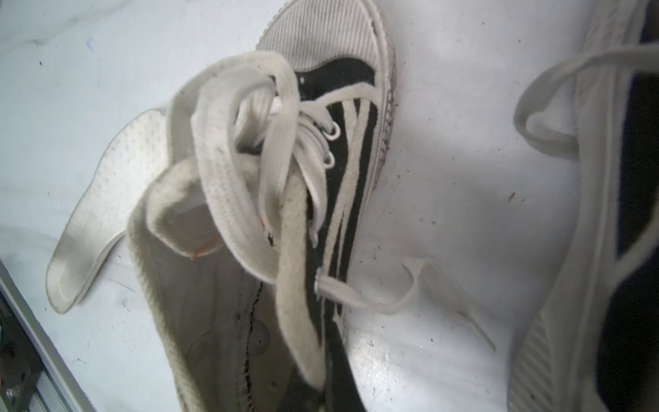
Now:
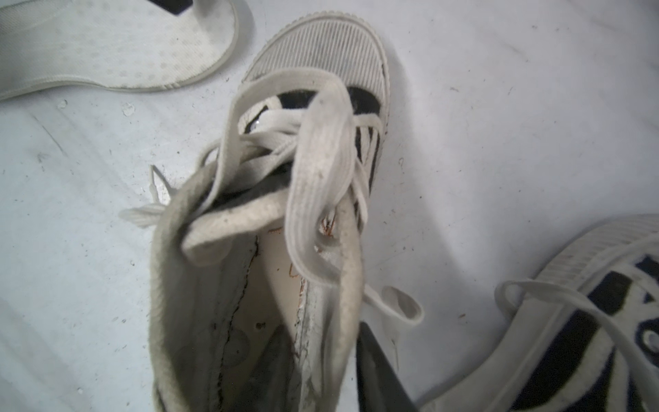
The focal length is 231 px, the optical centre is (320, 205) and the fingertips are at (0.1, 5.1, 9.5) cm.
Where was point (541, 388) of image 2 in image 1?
[637, 203]
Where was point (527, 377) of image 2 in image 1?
[616, 205]
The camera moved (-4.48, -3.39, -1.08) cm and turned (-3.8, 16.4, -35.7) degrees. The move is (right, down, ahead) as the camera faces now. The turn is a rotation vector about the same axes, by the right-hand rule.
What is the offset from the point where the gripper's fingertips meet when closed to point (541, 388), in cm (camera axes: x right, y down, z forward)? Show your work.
In image 1: (637, 203)
Lens distortion: small
Without the rotation = (637, 203) rotated by (3.8, -16.4, 35.7) degrees = (461, 312)
Parallax in x = 461 - 541 = -80 px
Pixels from centre = 461 - 320 = 141 px
Depth = (focal length * move right - pixels from centre * move ahead) / parallax = (231 * (-4.48) - 141 * (-1.08)) / (-80) = (-1034.88 - (-152.28)) / (-80) = -882.6 / (-80) = 11.0 cm
Right of the camera: about 10.6 cm
Down from the camera: about 8.1 cm
Offset = (right, down, depth) - fingertips = (10.6, 8.1, 11.0) - (0.1, 5.1, 9.5) = (10.5, 3.0, 1.5) cm
Between the fingers? no
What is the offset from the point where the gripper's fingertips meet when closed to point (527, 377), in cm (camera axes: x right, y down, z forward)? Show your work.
In image 1: (616, 205)
Lens distortion: small
Without the rotation = (616, 205) rotated by (3.8, -16.4, 35.7) degrees = (451, 306)
Parallax in x = 451 - 527 = -76 px
Pixels from centre = 451 - 320 = 131 px
Depth = (focal length * move right - pixels from centre * move ahead) / parallax = (231 * (-4.48) - 131 * (-1.08)) / (-76) = (-1034.88 - (-141.48)) / (-76) = -893.4 / (-76) = 11.8 cm
Right of the camera: about 10.6 cm
Down from the camera: about 8.2 cm
Offset = (right, down, depth) - fingertips = (10.6, 8.2, 11.8) - (0.1, 5.1, 9.5) = (10.5, 3.1, 2.3) cm
Between the fingers? no
